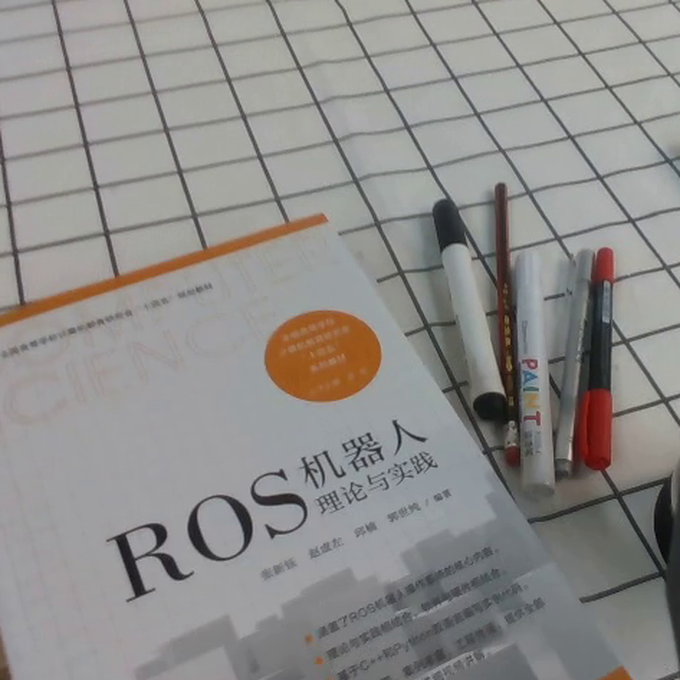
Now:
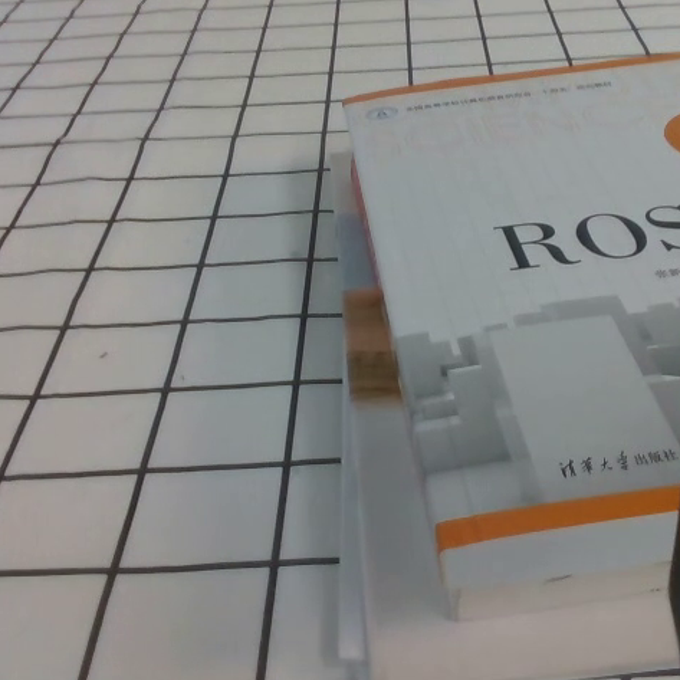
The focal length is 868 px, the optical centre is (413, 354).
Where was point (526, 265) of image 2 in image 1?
[142, 590]
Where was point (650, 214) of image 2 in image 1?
[255, 488]
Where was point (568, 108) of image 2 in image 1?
[171, 332]
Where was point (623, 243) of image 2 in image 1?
[231, 537]
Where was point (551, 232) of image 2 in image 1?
[163, 534]
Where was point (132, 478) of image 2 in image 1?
out of view
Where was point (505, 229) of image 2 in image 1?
[118, 539]
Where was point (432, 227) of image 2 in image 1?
[44, 549]
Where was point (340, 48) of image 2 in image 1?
out of view
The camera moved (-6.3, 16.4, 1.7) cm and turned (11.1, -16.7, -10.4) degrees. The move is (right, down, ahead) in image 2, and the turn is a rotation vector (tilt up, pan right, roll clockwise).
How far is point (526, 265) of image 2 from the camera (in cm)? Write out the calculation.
In image 1: (142, 590)
Lens distortion: small
With the camera's turn undone = (142, 590) rotated by (-11.1, 16.7, 10.4) degrees = (340, 732)
Shift in y = 732 - 265 = 467 px
Pixels from centre = 732 - 354 = 378 px
Depth = (focal length * move down - pixels from centre * move ahead) / shift = (868 * 16.4 - 378 * 1.7) / 467 = (14235.2 - 642.6) / 467 = 13592.6 / 467 = 29.1 cm
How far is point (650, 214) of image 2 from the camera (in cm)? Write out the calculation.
In image 1: (255, 488)
Lens distortion: small
With the camera's turn undone = (255, 488) rotated by (-11.1, 16.7, 10.4) degrees = (470, 656)
Shift in y = 656 - 214 = 442 px
Pixels from centre = 656 - 354 = 302 px
Depth = (focal length * move down - pixels from centre * move ahead) / shift = (868 * 16.4 - 302 * 1.7) / 442 = (14235.2 - 513.4) / 442 = 13721.8 / 442 = 31.0 cm
